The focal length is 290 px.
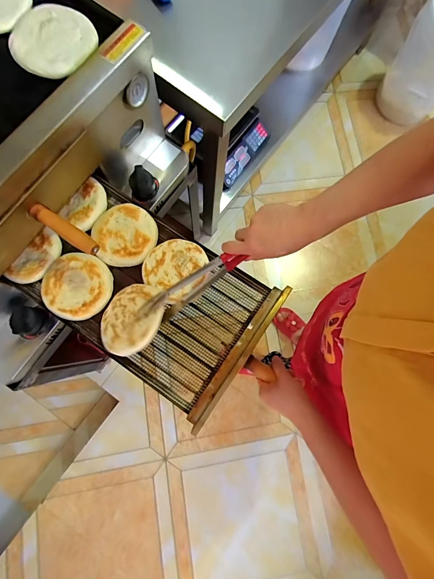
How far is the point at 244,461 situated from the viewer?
4.015ft

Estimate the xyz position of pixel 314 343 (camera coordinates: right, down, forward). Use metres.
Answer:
(0.189, 0.103, 0.547)

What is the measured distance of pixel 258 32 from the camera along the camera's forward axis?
3.174 feet

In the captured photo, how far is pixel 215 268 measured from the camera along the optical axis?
474mm

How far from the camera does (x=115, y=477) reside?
1.152m

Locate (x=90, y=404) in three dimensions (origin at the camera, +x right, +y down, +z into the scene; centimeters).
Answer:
(-55.6, 50.9, 130.6)

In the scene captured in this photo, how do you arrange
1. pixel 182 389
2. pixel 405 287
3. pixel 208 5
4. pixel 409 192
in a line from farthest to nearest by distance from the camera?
pixel 208 5 > pixel 182 389 > pixel 409 192 > pixel 405 287

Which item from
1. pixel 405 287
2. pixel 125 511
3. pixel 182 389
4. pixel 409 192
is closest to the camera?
pixel 405 287

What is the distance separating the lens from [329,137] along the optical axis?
1.422m

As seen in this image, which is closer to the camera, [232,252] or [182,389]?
[232,252]

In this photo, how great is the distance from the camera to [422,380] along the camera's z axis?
20.2 centimetres

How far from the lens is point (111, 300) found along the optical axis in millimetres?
556

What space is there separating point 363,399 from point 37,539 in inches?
57.32

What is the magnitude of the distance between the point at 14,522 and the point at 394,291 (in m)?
1.704

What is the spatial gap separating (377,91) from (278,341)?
145.7 centimetres

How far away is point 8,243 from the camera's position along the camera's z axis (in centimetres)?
48.5

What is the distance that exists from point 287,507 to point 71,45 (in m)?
1.541

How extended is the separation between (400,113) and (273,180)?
752mm

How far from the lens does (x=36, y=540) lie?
1.121 m

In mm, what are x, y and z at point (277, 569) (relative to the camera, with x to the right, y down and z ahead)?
(220, 1017, 1045)

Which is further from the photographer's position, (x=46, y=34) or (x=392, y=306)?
(x=46, y=34)

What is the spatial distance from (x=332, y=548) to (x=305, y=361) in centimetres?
102.6
